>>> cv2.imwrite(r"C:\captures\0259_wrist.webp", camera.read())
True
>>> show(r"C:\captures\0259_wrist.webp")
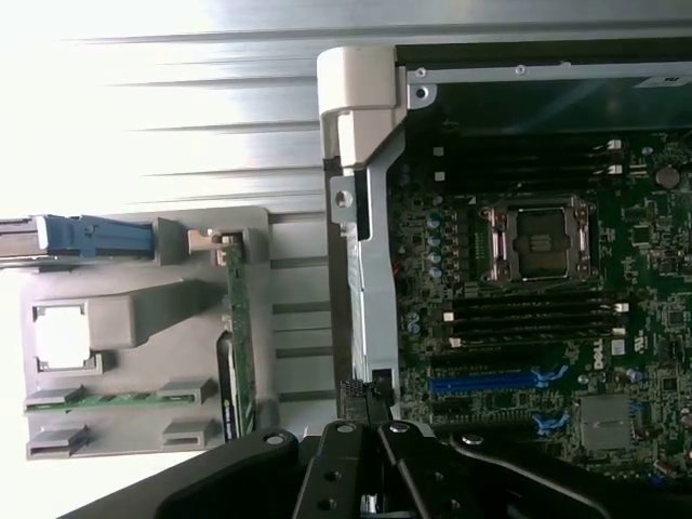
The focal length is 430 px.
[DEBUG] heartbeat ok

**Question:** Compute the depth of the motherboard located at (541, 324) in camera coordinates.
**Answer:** 0.362m, roughly.

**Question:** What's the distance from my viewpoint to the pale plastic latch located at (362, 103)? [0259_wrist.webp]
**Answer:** Approximately 0.205m.

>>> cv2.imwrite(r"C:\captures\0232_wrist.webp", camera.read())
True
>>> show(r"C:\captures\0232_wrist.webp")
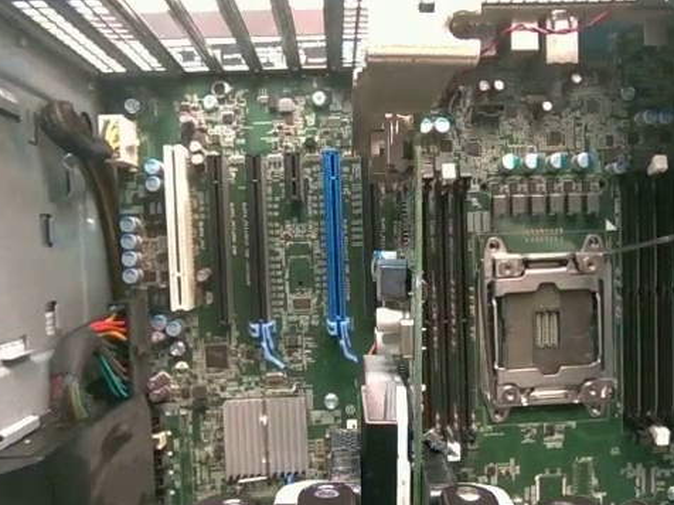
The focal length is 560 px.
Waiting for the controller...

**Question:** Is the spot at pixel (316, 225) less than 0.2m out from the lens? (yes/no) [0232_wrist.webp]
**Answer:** No.

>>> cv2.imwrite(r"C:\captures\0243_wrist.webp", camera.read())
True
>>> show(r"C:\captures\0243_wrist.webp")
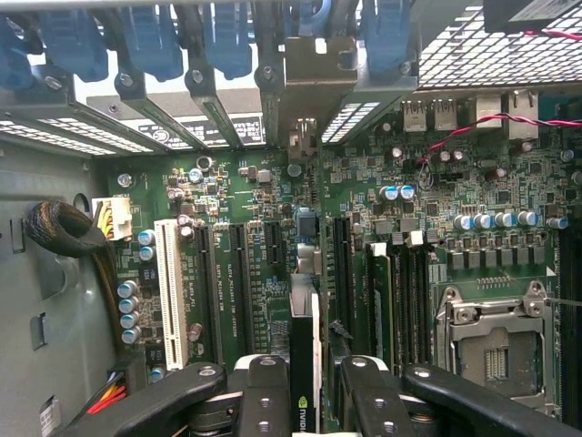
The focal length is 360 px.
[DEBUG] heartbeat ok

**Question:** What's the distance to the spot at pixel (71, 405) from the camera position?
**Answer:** Approximately 0.173m.

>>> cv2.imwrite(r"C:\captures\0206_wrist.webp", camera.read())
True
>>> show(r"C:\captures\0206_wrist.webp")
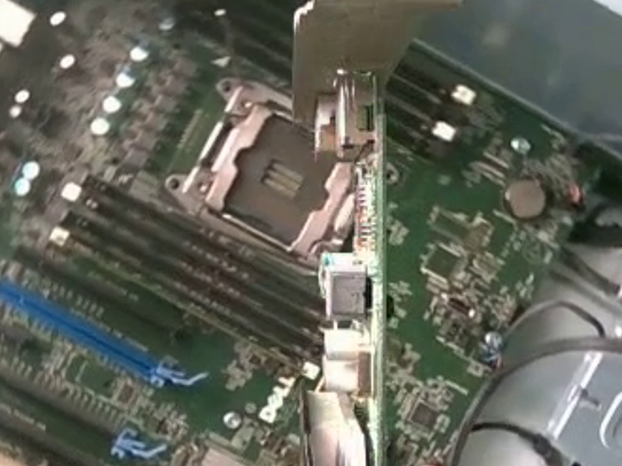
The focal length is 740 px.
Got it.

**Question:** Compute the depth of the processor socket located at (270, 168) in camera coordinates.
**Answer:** Somewhere near 0.380m.

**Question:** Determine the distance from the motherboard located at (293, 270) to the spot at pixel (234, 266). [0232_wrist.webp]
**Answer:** 0.032m

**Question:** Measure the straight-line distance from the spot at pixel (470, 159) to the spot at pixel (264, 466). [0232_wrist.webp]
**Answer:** Straight line: 0.202m.

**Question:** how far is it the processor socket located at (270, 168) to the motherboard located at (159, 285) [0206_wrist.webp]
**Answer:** About 0.082m, straight-line.

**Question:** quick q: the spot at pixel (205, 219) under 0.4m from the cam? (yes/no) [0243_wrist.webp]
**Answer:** Yes.

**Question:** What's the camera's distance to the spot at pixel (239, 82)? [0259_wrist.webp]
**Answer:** Close to 0.370m.

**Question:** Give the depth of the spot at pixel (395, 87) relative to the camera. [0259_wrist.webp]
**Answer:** Somewhere near 0.207m.

